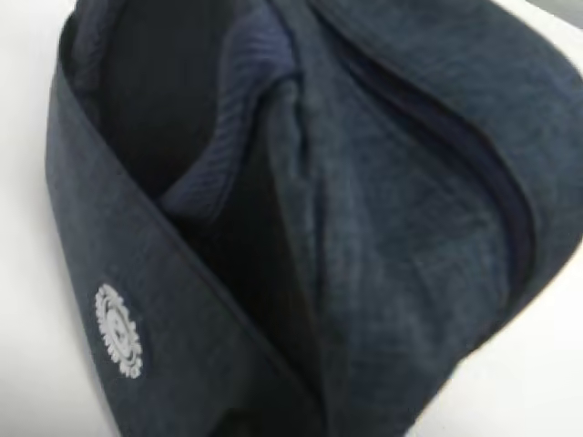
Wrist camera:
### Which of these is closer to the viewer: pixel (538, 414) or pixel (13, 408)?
Pixel (13, 408)

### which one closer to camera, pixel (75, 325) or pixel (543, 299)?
Pixel (75, 325)

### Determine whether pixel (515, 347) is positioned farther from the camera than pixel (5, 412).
Yes

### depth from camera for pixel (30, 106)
30.8 centimetres

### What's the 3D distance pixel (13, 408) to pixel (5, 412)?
0.3 centimetres

